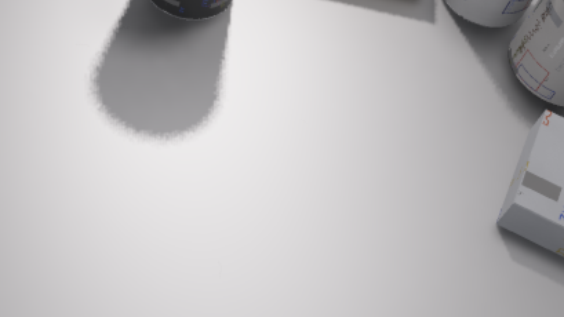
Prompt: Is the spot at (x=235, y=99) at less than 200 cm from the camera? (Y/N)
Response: Y.

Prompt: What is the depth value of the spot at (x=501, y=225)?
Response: 66.3 cm.

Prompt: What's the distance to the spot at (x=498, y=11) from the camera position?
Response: 74.0 cm.

